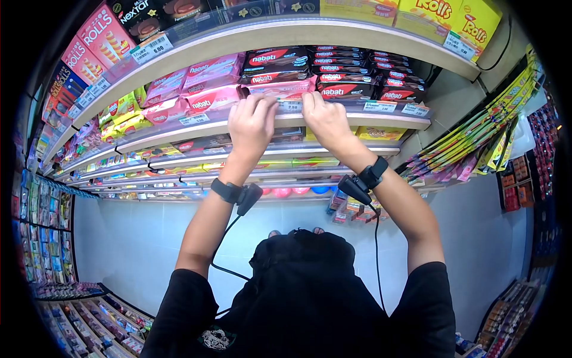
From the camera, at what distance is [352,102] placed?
0.352 metres

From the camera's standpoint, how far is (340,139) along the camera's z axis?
0.299 meters

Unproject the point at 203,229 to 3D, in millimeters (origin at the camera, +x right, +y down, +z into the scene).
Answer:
(-153, 86, 303)

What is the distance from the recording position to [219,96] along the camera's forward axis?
1.093ft

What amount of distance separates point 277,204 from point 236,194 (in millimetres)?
1049

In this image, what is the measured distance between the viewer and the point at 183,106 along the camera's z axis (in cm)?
33.6

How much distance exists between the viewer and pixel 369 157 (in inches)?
11.43

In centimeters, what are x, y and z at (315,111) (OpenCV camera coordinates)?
(4.8, -11.7, 28.6)

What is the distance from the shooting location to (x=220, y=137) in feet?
1.679

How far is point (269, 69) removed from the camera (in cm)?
28.3

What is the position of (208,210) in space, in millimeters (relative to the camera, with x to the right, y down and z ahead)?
(-144, 52, 315)

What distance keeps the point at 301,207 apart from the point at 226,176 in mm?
1136

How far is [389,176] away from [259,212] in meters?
1.133

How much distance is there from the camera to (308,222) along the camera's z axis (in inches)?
55.87

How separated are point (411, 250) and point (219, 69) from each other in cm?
48.6

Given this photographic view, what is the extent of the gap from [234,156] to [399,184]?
0.297 m

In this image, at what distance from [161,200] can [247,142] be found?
1.677 meters

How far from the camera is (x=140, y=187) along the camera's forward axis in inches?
42.93
